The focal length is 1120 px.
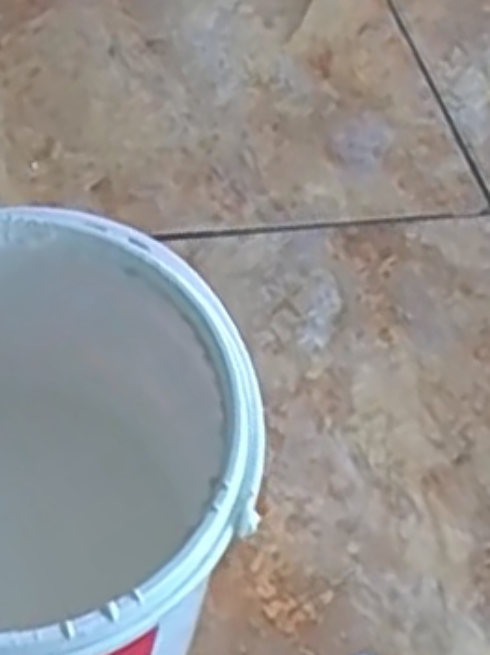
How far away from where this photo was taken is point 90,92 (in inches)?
30.13

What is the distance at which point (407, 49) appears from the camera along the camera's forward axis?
84.8 centimetres

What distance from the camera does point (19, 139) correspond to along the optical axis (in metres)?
0.722

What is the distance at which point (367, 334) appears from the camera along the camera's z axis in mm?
677

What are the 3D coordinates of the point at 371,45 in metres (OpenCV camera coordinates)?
(0.097, -0.215, 0.842)

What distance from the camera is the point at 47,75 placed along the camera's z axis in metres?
0.768

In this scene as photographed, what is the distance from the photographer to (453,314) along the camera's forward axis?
2.290ft

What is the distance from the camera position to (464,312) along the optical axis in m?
0.699

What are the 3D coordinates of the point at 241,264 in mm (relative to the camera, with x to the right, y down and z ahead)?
(-3, -40, 696)

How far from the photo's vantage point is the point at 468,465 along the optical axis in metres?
0.637

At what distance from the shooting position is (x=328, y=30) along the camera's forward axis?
0.844 m

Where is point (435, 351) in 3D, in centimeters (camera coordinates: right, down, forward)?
(11.1, 1.3, 67.8)
